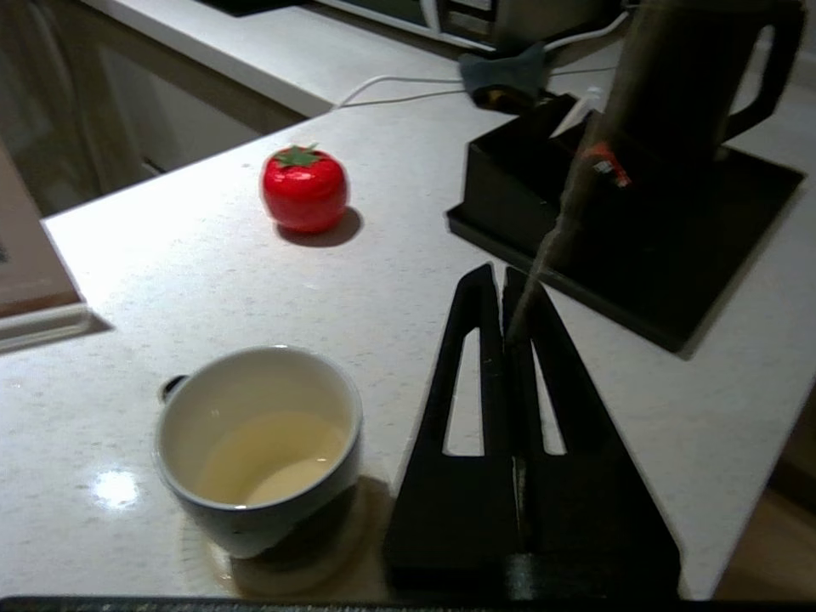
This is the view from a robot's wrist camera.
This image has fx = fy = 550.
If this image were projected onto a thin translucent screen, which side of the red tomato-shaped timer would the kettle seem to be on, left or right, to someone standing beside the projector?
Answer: Right.
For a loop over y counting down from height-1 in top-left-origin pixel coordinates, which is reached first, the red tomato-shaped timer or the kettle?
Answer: The red tomato-shaped timer.
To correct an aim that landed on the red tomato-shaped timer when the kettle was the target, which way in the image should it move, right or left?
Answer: Right.
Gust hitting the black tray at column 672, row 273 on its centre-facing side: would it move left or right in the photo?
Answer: Right.
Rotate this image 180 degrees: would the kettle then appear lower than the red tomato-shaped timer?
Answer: Yes.
